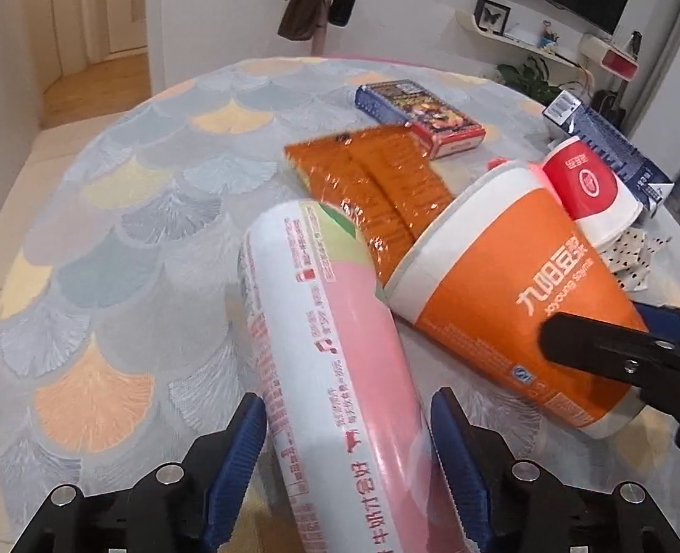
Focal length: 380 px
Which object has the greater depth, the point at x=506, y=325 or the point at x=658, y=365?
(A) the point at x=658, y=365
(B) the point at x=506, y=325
B
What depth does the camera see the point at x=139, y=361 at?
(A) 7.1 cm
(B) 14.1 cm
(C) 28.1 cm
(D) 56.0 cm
B
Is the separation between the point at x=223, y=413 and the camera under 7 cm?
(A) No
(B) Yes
A
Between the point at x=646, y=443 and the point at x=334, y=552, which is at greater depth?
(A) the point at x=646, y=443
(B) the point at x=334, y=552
A
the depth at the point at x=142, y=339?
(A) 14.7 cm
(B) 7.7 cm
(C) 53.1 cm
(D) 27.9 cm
A
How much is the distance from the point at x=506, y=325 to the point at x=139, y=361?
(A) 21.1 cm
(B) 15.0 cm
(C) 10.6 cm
B
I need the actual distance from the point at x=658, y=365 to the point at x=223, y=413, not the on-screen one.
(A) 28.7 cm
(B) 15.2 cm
B
